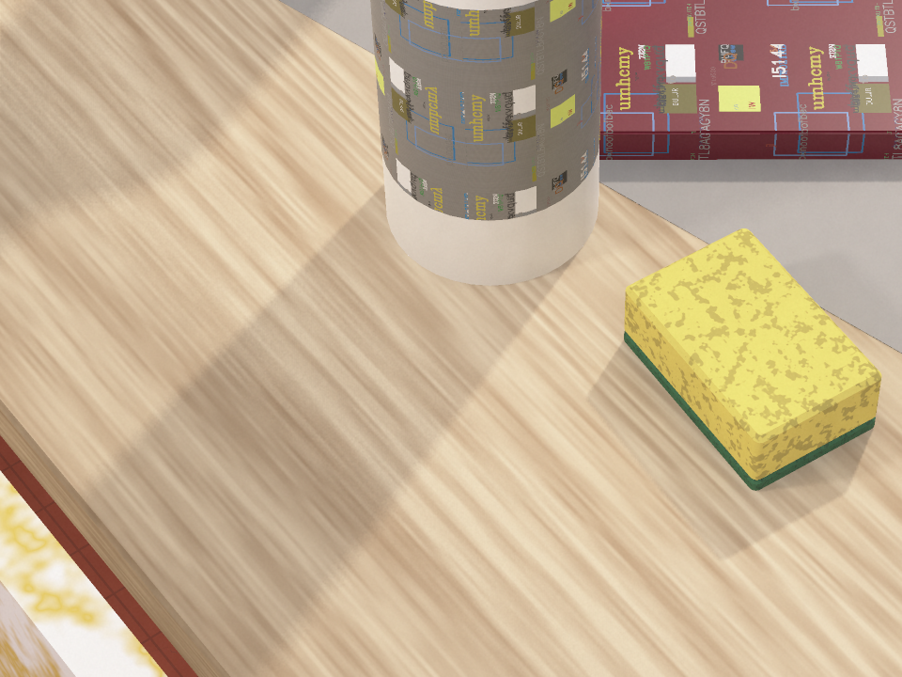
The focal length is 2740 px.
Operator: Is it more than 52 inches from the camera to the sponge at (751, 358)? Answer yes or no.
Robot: No
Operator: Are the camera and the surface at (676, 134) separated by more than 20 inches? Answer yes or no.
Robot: Yes
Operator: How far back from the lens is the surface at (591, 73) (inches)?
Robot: 41.3
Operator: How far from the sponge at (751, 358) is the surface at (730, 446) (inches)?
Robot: 1.3
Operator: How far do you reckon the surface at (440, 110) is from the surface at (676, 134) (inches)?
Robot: 5.6
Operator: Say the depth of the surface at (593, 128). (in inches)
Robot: 42.3
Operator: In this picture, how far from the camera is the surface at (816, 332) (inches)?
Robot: 41.2
